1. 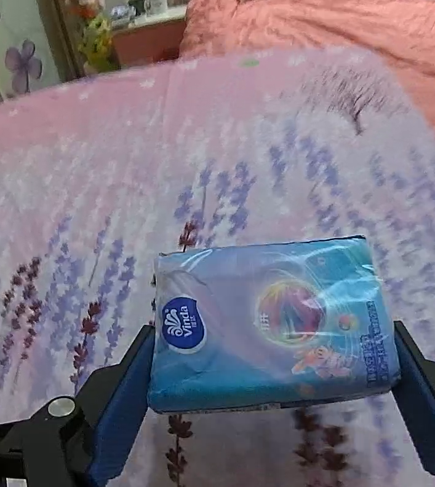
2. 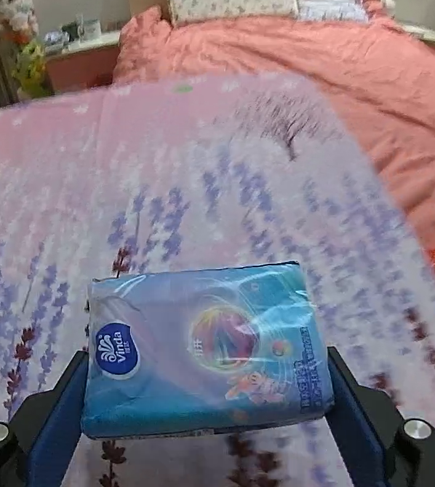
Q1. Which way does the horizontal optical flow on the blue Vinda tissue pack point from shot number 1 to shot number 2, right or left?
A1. Left

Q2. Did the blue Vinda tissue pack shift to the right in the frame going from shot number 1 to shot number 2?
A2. No

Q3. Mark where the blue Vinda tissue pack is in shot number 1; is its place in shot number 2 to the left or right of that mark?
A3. Left

